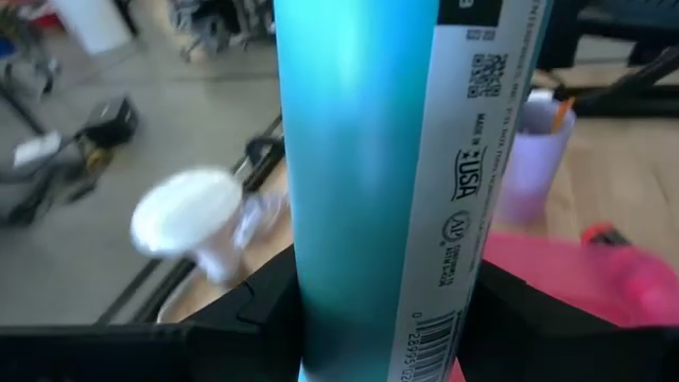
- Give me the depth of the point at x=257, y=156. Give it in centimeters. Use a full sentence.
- From the viewpoint of this photo, the point at x=257, y=156 is 62.9 cm away.
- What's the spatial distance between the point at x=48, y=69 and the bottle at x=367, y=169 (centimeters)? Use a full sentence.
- Between the point at x=48, y=69 and the bottle at x=367, y=169, the distance is 458.9 cm.
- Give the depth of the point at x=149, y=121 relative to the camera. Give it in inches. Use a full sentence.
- The estimated depth of the point at x=149, y=121 from the camera is 122.6 in.
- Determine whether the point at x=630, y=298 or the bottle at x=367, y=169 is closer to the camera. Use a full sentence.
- Of the point at x=630, y=298 and the bottle at x=367, y=169, the one in front from the camera's view is the bottle at x=367, y=169.
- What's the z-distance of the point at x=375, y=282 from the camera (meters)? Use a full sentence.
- From where the picture was taken, the point at x=375, y=282 is about 0.065 m away.
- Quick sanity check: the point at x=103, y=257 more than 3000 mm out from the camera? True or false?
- false
